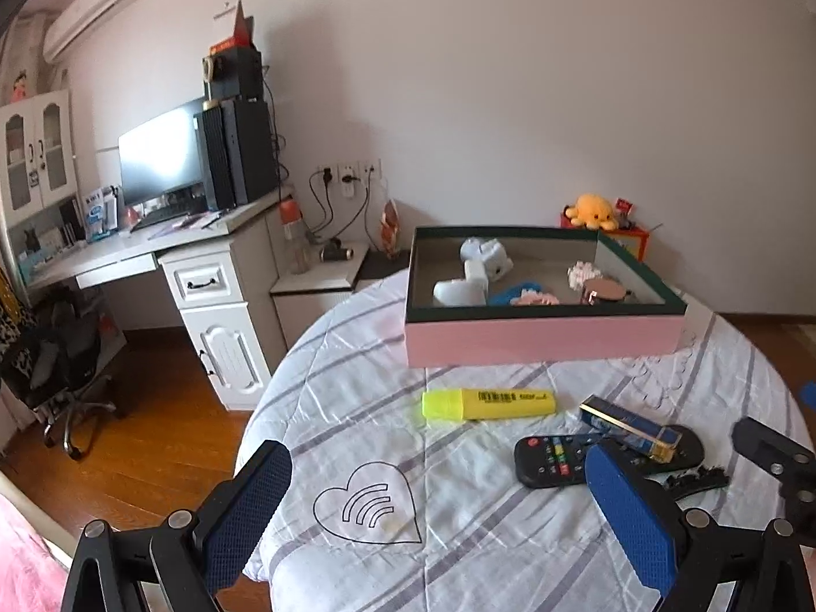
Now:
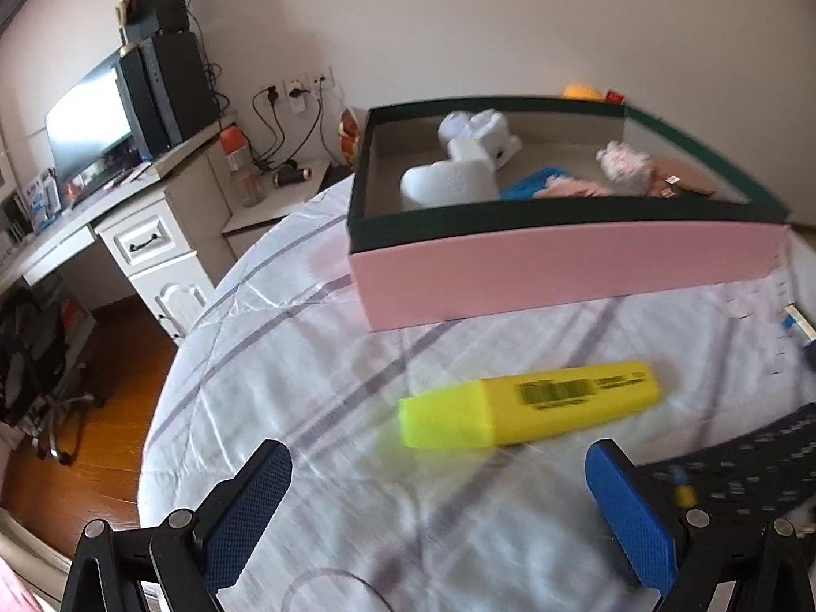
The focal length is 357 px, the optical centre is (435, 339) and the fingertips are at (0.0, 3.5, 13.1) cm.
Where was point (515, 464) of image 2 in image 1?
[473, 429]
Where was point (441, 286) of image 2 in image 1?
[449, 346]
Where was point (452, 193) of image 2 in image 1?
[461, 299]
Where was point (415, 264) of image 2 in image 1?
[438, 333]
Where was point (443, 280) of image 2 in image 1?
[450, 343]
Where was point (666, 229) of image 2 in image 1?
[591, 322]
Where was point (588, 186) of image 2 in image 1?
[543, 297]
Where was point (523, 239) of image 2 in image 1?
[499, 325]
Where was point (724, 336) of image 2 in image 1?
[617, 386]
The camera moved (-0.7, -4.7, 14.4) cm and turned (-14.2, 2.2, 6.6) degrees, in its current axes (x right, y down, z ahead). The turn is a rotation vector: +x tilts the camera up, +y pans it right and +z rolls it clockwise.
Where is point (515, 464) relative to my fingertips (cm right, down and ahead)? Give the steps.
Same point in image 1: (473, 429)
Lens distortion: small
Without the rotation = (473, 429) rotated by (14.2, -2.2, -6.6) degrees = (463, 335)
Parallax in y = 335 - 464 = -129 px
Pixels from centre = 335 - 339 = -4 px
Depth = (focal length * move down - pixels from centre * move ahead) / parallax = (357 * (-4.7) - (-4) * 14.4) / (-129) = (-1677.9 - (-57.6)) / (-129) = -1620.3 / (-129) = 12.6 cm
Right of the camera: about 3.0 cm
Down from the camera: about 4.7 cm
Offset = (right, down, depth) - fingertips = (3.0, 4.7, 12.6) - (0.0, 3.5, 13.1) = (3.0, 1.2, -0.5) cm
Is that point where the fingertips would close? maybe
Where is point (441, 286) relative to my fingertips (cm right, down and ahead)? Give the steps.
Same point in image 1: (449, 346)
Lens distortion: small
Without the rotation = (449, 346) rotated by (14.2, -2.2, -6.6) degrees = (431, 255)
Parallax in y = 255 - 286 = -31 px
Pixels from centre = 255 - 339 = -84 px
Depth = (focal length * move down - pixels from centre * move ahead) / parallax = (357 * (-4.7) - (-84) * 14.4) / (-31) = (-1677.9 - (-1209.6)) / (-31) = -468.3 / (-31) = 15.1 cm
Right of the camera = (x - centre x) * depth / focal length = (441 - 435) * 15.1 / 357 = 0.3 cm
Down from the camera = (y - centre y) * depth / focal length = (286 - 339) * 15.1 / 357 = -2.2 cm
Offset = (right, down, depth) - fingertips = (0.3, -2.2, 15.1) - (0.0, 3.5, 13.1) = (0.3, -5.7, 2.0) cm
Is that point where the fingertips would close? no
